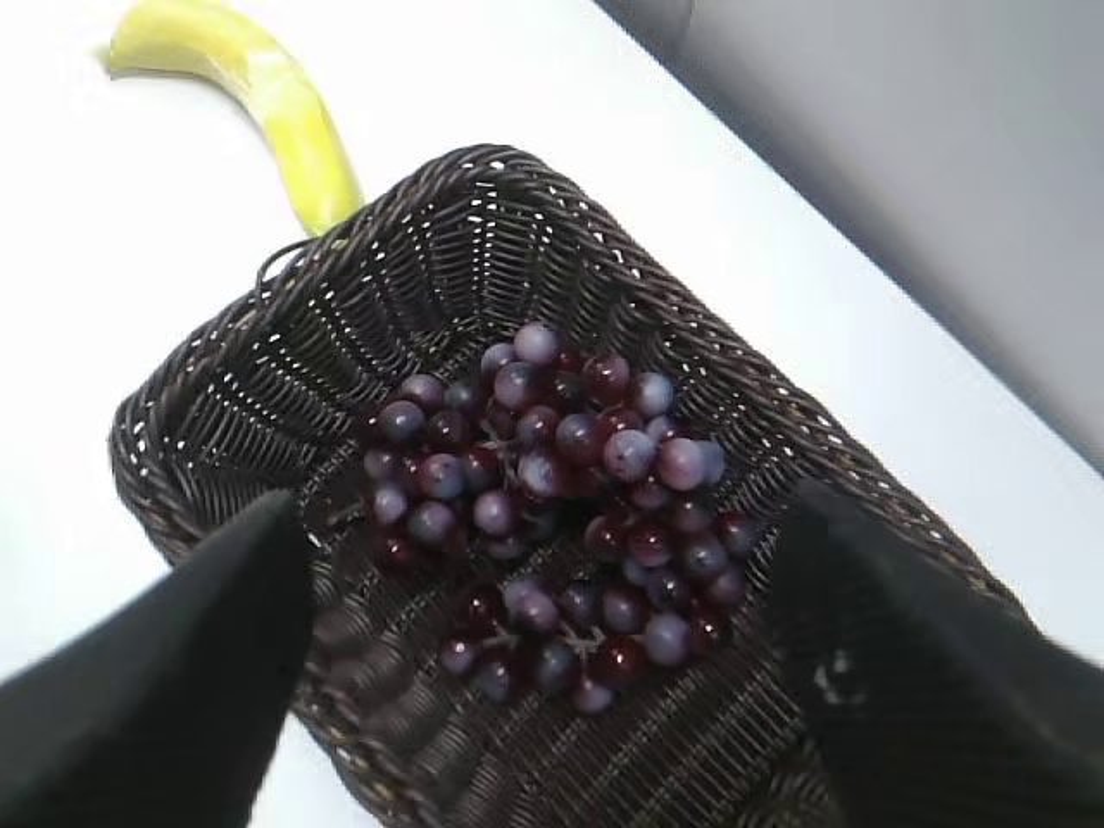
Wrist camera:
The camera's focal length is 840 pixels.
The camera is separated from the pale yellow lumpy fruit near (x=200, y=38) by 0.418 m.
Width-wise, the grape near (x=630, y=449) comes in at 0.018 m.
